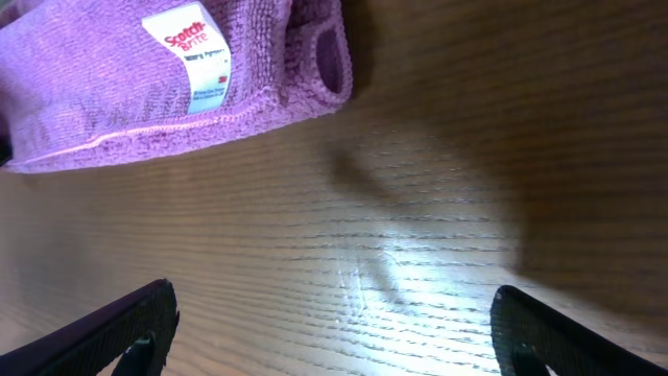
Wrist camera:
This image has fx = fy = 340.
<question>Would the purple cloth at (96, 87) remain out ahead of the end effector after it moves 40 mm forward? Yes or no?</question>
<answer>yes</answer>
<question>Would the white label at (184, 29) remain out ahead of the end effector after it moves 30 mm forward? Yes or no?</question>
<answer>yes</answer>
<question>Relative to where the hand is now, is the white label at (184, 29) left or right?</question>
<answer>I'd say left.</answer>
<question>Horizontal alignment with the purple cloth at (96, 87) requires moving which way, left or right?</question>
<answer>Left for the purple cloth at (96, 87).</answer>
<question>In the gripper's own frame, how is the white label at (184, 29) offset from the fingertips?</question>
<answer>Go 50 mm left, 72 mm up and 53 mm forward.</answer>
